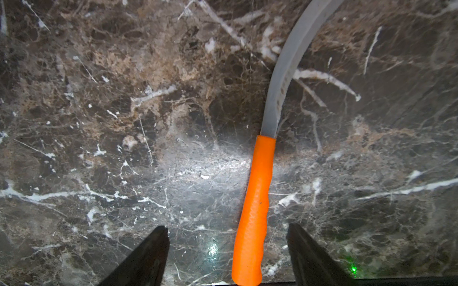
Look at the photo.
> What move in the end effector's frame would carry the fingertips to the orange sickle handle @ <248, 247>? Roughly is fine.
right 2 cm, down 6 cm, forward 3 cm
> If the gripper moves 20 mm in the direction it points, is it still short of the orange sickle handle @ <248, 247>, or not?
yes
